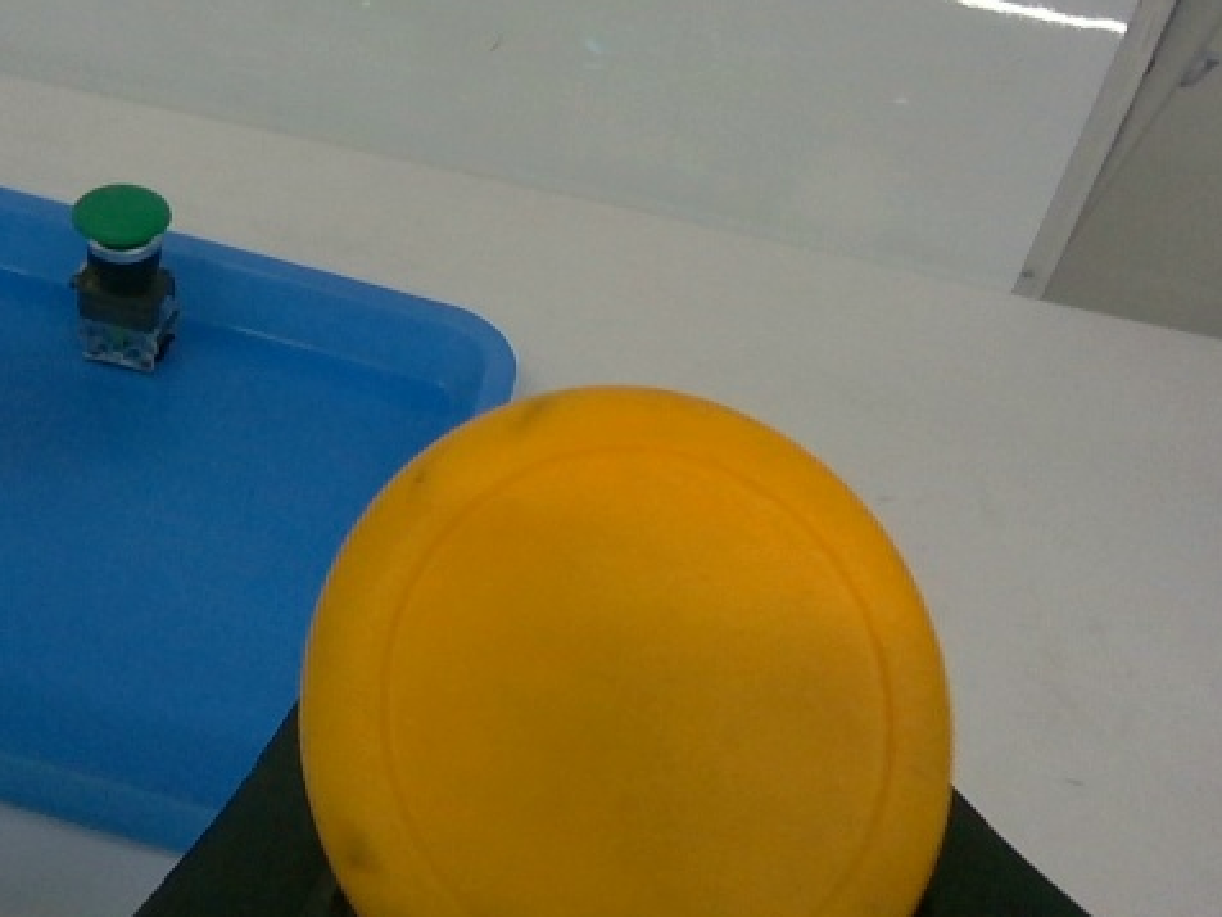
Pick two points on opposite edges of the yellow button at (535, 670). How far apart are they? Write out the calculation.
True size ≈ 4.1 cm
Edge pixels: (304, 670), (946, 670)
Size in the image = 946 − 304 = 642 px
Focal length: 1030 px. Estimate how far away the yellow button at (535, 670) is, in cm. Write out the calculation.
Distance from the camera = focal length × true size ÷ size in the image = 1030 × 4.1 ÷ 642 = 6.6 cm
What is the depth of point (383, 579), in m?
0.065
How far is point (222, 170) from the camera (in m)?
0.576
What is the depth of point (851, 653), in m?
0.064
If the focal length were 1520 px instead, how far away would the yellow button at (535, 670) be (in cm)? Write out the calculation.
Distance from the camera = focal length × true size ÷ size in the image = 1520 × 4.1 ÷ 642 = 9.7 cm
